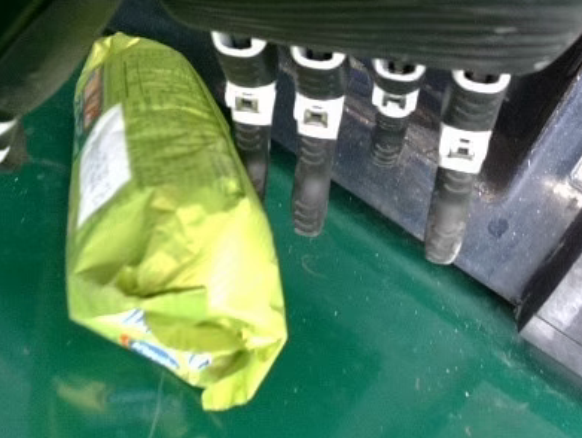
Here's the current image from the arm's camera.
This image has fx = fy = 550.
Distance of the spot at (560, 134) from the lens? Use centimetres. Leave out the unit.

21.6

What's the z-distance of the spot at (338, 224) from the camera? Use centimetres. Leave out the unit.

25.6

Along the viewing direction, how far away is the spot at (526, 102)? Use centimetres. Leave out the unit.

22.6

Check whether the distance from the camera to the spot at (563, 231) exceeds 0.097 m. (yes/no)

yes

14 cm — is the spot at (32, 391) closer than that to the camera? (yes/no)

yes

